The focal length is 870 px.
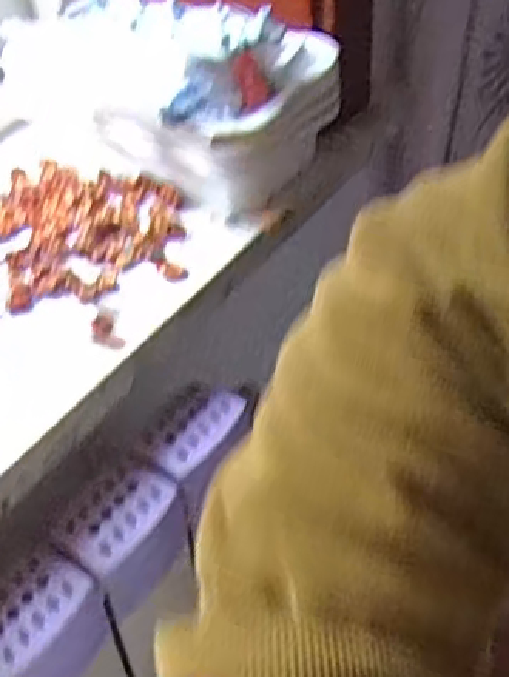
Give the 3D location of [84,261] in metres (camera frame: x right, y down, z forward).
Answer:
(-0.118, -0.053, 0.595)

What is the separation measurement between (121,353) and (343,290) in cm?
29.2

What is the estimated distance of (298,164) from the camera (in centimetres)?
65.8

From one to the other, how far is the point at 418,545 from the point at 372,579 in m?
0.016

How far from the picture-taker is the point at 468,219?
256mm

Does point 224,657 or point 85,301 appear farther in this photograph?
point 85,301

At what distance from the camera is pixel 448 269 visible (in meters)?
0.249

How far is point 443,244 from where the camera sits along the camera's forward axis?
0.255 m

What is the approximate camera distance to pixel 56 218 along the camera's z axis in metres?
0.638

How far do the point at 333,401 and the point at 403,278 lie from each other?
41 millimetres

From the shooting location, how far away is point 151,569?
581 millimetres

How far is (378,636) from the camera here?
22.0cm

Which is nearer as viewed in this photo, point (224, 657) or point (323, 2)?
point (224, 657)

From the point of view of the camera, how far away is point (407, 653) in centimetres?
22.1

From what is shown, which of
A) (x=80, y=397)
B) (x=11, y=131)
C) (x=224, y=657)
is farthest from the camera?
(x=11, y=131)

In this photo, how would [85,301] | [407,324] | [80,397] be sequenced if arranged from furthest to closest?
[85,301], [80,397], [407,324]

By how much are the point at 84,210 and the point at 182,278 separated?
0.108 meters

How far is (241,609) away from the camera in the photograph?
8.98 inches

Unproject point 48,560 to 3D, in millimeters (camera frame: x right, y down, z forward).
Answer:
(-122, 131, 509)

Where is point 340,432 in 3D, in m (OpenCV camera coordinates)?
(0.023, 0.026, 0.242)

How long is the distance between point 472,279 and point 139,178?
45.2 centimetres

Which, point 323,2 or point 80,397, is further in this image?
point 323,2

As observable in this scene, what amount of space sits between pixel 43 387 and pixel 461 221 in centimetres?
33.5
